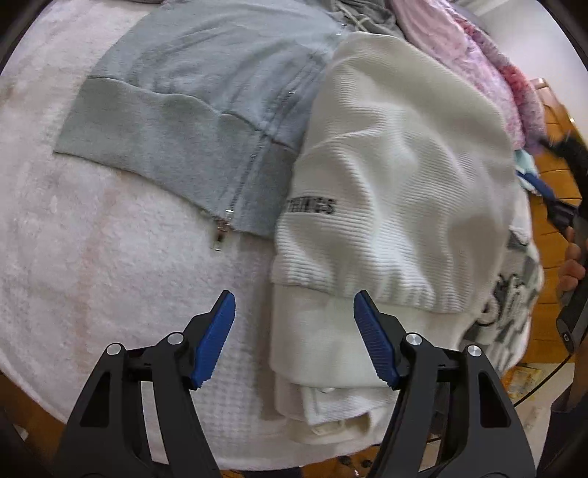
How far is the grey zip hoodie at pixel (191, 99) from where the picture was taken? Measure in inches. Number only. 5.6
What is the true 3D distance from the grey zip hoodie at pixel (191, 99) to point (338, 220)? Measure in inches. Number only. 5.9
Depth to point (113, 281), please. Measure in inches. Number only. 4.6
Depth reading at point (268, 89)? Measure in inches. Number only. 6.8
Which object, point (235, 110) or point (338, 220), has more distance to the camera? point (235, 110)
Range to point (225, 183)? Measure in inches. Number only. 6.0
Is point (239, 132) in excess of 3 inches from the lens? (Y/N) Y
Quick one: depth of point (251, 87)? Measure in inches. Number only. 6.5
